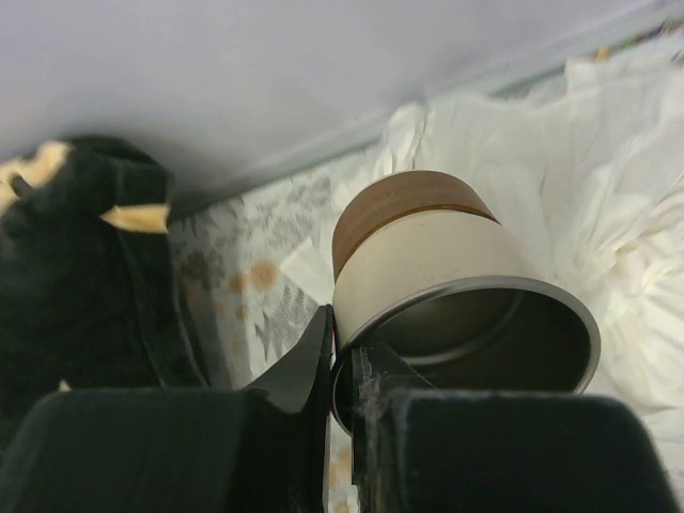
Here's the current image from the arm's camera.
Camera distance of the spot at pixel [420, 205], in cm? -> The camera is 13.2 cm from the spot at pixel [420, 205].
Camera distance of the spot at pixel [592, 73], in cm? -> The camera is 37.6 cm from the spot at pixel [592, 73].
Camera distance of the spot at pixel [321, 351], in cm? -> The camera is 10.0 cm from the spot at pixel [321, 351].
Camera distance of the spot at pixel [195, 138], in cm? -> The camera is 47.0 cm from the spot at pixel [195, 138].
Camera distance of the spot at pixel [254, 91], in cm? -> The camera is 41.0 cm from the spot at pixel [254, 91].
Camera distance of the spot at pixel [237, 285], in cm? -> The camera is 53.8 cm from the spot at pixel [237, 285].
